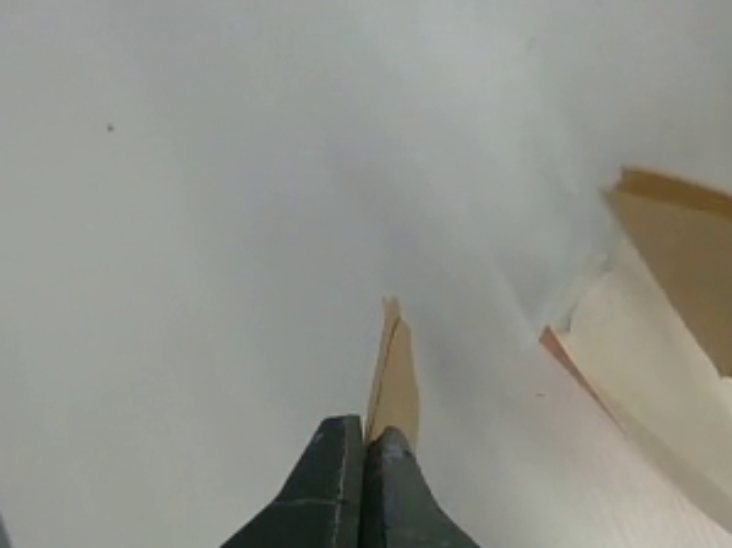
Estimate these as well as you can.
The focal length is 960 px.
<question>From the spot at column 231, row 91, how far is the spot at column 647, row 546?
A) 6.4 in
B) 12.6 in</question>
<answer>B)</answer>
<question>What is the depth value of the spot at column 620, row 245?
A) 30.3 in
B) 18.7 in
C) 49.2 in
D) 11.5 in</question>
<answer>B)</answer>
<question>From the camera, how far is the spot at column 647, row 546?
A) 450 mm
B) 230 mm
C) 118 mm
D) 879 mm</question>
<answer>A)</answer>
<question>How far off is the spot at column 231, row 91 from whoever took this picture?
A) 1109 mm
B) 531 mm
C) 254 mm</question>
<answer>B)</answer>
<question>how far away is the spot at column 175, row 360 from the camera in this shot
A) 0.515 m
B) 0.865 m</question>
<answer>A)</answer>
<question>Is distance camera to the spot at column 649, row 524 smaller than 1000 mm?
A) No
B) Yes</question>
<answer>B)</answer>
